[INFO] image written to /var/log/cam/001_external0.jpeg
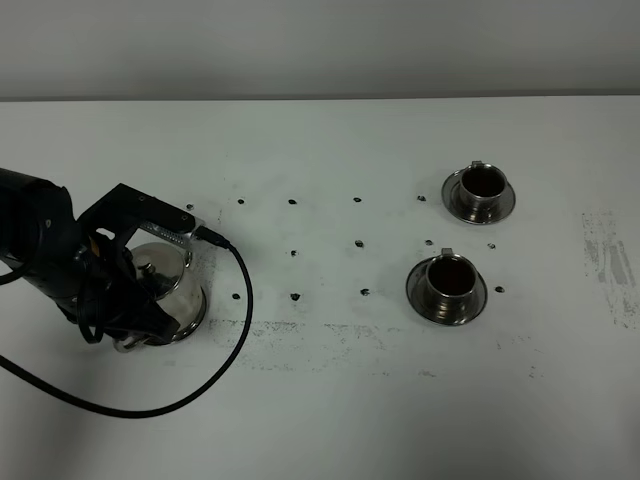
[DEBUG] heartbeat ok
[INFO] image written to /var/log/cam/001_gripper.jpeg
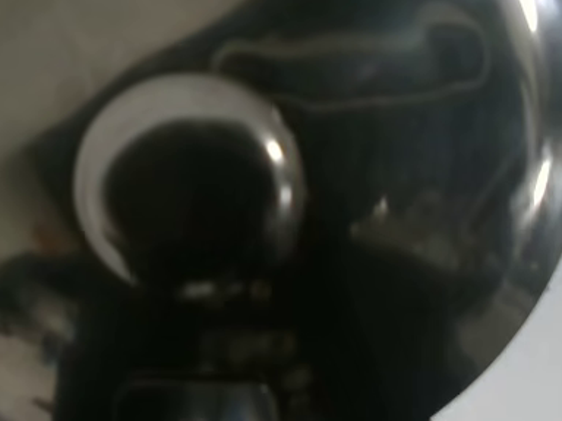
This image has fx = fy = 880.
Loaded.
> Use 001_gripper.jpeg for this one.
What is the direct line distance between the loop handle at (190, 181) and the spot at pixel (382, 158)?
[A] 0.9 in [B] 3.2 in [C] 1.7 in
[A] 0.9 in
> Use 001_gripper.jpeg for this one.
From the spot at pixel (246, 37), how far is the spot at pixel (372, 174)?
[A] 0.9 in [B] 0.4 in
[A] 0.9 in
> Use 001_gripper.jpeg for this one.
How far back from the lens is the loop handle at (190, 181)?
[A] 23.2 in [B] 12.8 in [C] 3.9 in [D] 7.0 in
[C] 3.9 in
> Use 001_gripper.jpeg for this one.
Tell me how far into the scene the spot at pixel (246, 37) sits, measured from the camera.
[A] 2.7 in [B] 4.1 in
[B] 4.1 in
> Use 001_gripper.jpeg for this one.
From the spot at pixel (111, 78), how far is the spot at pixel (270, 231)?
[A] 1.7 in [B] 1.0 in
[B] 1.0 in
